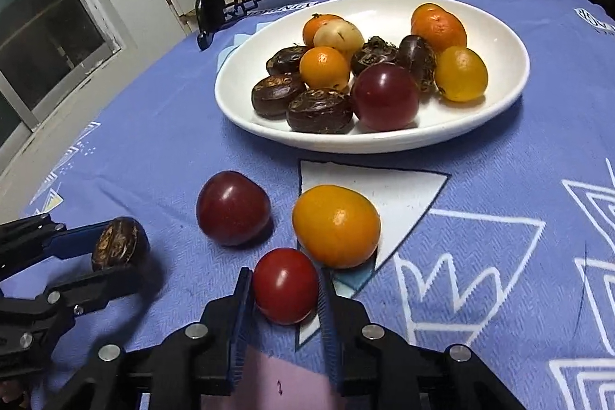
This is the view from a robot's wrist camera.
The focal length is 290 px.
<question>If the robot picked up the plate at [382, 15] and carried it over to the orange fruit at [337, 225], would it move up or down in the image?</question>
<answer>Down</answer>
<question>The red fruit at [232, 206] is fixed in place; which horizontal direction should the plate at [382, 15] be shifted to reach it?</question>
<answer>Left</answer>
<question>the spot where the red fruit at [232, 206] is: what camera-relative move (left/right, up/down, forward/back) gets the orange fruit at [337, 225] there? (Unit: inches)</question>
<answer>Left 1.8 in, up 0.3 in, forward 1.0 in</answer>
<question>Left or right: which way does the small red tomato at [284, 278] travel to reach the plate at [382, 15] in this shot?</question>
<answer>Right</answer>
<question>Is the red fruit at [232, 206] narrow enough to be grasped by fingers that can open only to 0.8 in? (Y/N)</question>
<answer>N</answer>
